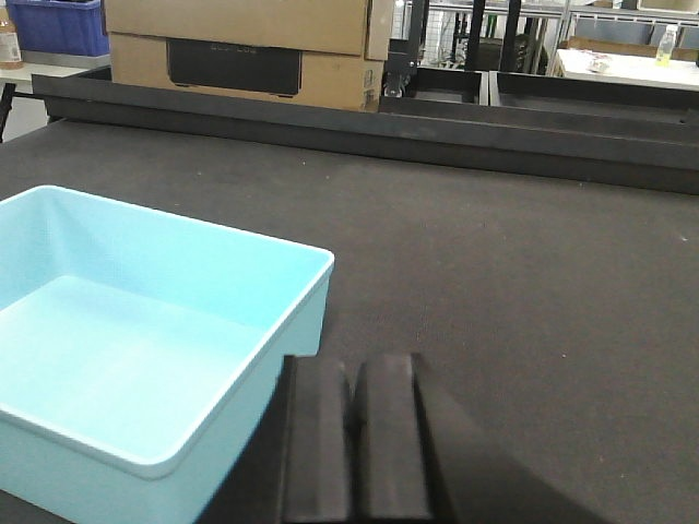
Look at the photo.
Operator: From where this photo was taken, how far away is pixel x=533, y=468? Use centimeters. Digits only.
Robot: 39.4
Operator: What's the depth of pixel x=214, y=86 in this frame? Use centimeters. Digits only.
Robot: 98.5
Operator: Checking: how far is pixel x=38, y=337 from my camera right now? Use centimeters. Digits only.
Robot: 48.3
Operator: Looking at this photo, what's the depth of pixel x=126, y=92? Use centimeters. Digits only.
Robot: 99.8
